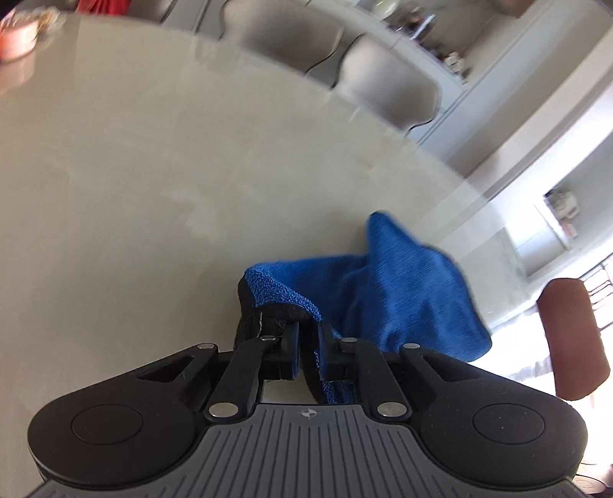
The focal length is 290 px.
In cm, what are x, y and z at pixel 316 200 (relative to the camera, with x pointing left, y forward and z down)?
(-1.0, 31.8, -6.5)

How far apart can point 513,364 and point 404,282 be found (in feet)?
1.03

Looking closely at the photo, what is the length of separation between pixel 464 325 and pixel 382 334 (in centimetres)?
18.0

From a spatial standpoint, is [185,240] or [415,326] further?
[415,326]

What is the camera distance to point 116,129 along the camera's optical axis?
0.752ft

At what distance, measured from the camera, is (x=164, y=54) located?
13.70 inches

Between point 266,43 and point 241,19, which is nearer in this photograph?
point 241,19

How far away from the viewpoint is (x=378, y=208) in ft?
1.23

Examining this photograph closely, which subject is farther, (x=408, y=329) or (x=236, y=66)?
(x=236, y=66)

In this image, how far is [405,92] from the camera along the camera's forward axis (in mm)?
968

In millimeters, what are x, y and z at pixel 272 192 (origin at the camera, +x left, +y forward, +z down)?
(37, 290, -68)

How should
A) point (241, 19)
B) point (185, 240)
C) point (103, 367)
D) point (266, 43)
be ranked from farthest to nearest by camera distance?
1. point (266, 43)
2. point (241, 19)
3. point (185, 240)
4. point (103, 367)

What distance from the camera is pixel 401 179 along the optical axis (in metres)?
0.47

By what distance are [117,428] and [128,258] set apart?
0.17 meters

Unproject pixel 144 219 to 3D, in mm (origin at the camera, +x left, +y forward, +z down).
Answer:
(131, 202, -31)

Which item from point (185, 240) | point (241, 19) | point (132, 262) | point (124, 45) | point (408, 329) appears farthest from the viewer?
point (241, 19)

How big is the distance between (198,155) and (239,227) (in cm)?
9.7

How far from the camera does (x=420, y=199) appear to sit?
46.7 cm

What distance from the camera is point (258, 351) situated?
9.2 centimetres

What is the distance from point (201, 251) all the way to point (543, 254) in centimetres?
242.7

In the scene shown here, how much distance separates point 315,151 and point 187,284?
0.866 feet

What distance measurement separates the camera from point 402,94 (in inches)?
38.41

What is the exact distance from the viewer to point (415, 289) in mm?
282
